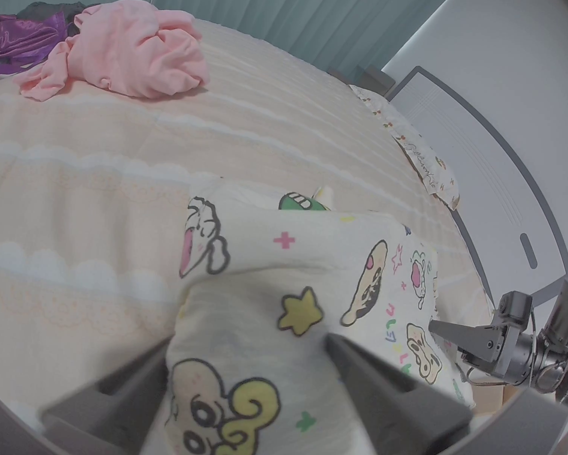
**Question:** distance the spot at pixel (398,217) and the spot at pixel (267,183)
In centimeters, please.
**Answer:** 24.9

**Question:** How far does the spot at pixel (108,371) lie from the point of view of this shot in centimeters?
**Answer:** 5.2

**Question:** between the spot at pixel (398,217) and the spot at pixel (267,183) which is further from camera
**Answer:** spot at pixel (398,217)

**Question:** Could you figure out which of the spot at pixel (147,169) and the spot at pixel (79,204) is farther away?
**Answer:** spot at pixel (147,169)

